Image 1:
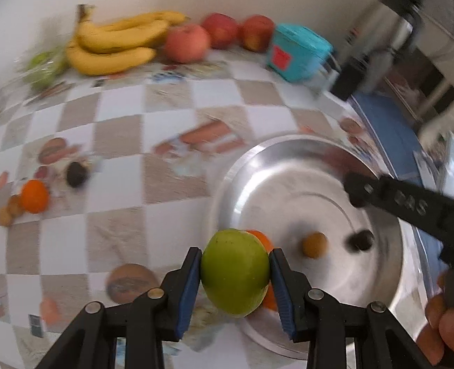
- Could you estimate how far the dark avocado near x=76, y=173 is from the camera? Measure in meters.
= 0.187
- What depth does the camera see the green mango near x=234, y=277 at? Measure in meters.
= 0.097
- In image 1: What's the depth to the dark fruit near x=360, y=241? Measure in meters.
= 0.202
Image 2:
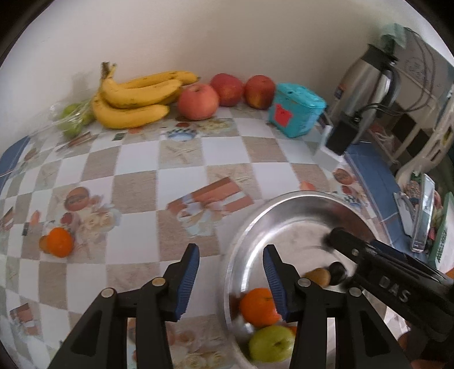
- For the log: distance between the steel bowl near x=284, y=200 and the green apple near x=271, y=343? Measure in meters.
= 0.146
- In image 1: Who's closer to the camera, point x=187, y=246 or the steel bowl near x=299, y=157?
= point x=187, y=246
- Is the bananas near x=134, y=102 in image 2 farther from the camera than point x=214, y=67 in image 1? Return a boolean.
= False
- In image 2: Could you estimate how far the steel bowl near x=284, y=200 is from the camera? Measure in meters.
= 0.191
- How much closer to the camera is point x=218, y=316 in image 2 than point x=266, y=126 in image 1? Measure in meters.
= 0.130
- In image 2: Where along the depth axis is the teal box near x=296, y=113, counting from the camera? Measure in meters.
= 0.278
